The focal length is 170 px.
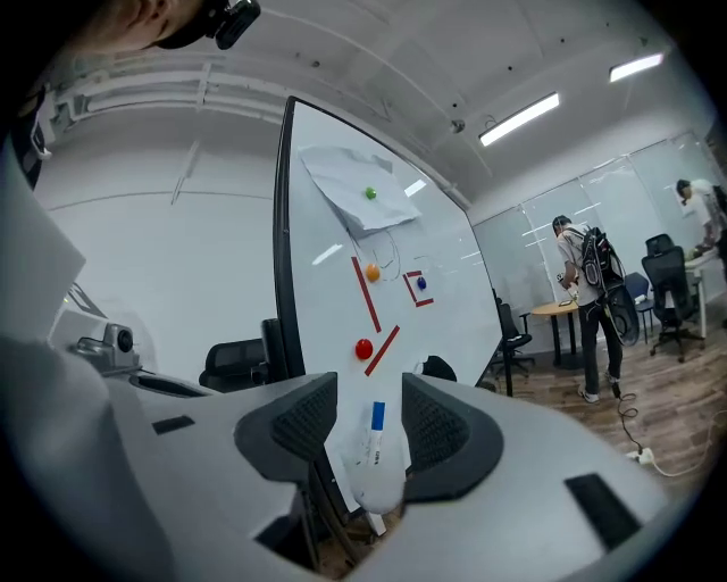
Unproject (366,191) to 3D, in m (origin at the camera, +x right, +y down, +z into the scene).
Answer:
(0.002, -0.216, 0.351)

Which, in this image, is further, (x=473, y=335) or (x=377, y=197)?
(x=473, y=335)

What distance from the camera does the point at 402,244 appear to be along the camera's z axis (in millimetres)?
390

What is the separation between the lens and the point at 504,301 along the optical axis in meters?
2.56

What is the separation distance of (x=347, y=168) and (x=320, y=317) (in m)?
0.33

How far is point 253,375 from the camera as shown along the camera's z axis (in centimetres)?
15.1

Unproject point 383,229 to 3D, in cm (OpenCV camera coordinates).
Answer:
(3.9, -12.9, 35.7)

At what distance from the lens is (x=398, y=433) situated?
0.24 metres

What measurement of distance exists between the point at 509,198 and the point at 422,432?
3.84m

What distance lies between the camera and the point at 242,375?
0.70 m

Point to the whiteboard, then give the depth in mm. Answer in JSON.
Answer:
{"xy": [342, 243], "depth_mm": 274}

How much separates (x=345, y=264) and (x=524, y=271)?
3.41 metres

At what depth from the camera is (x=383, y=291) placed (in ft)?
1.00

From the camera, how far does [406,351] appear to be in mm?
301

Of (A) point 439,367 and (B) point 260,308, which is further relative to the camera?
(B) point 260,308

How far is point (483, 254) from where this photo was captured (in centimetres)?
286.3

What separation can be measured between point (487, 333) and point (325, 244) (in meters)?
0.82

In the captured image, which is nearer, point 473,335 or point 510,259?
point 473,335
